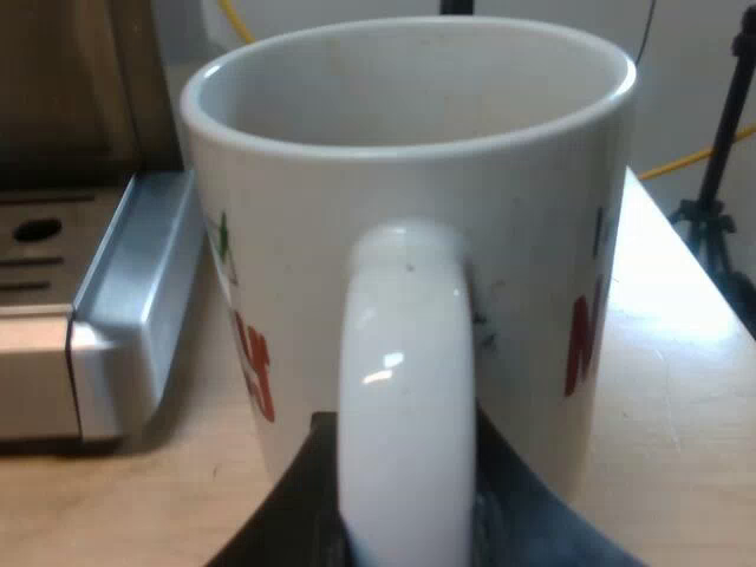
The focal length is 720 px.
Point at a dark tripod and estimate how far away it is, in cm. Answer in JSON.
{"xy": [714, 175], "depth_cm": 107.2}
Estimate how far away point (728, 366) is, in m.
0.320
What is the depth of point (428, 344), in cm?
9.1
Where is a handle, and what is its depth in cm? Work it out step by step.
Location: (408, 390)
Opposite edges: (340, 393), (475, 393)
Size in the image = 475 - 340 = 135 px
Real size ≈ 1.7 cm
Depth = focal length × real size / size in the image = 720 × 1.7 / 135 = 9.1 cm
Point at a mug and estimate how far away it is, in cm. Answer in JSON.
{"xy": [414, 177], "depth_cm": 10.7}
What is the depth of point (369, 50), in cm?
16.7
